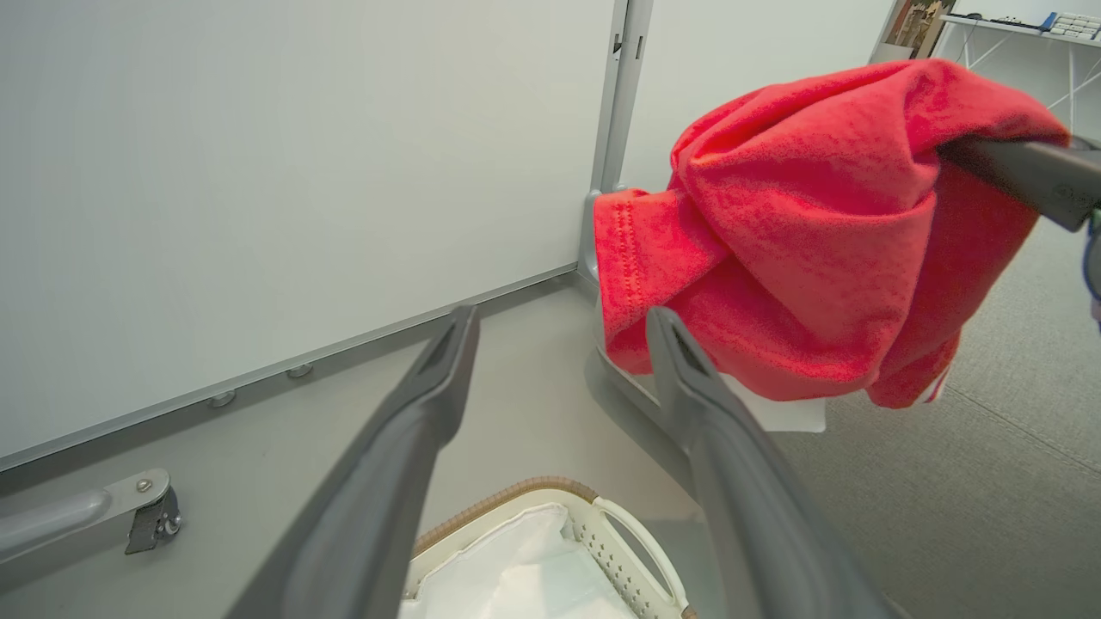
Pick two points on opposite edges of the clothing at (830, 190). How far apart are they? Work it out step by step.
Actual span ≈ 13.3 cm
Endpoints: (817, 397), (838, 72)
Span in pixels = √((838 - 817)² + (397 - 72)²) = 326 px
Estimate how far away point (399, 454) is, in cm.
6.9
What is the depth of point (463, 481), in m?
0.57
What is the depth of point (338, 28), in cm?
44.5
